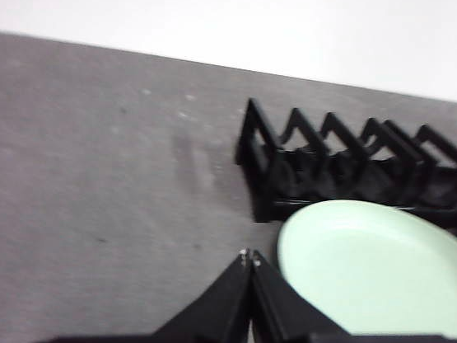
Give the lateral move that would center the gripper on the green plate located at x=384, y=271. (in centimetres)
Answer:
right by 11.9 cm
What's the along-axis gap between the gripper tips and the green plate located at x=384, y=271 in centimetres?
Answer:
~17.2 cm
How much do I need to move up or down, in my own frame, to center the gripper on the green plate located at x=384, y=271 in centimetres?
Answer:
down by 11.6 cm
